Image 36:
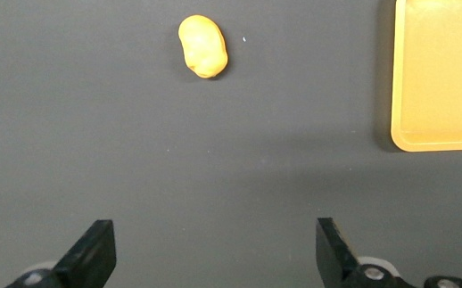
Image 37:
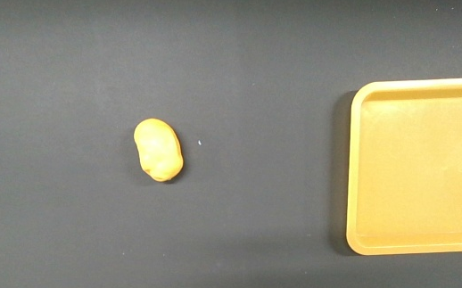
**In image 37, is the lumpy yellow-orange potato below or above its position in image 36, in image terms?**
below

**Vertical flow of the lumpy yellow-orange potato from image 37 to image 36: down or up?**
up

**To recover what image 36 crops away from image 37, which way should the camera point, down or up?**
up

